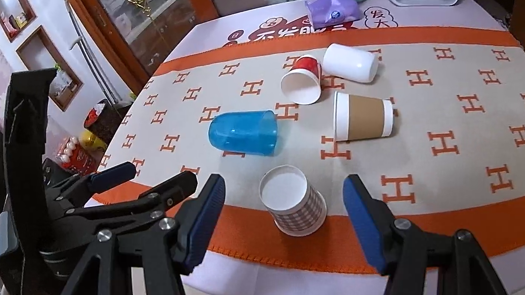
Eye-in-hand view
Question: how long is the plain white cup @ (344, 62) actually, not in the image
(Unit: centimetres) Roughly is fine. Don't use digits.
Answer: Ten centimetres.

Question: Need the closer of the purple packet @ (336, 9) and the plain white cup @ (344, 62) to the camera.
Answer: The plain white cup.

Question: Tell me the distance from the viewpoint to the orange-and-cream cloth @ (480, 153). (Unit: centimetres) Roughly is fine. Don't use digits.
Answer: Twenty-five centimetres.

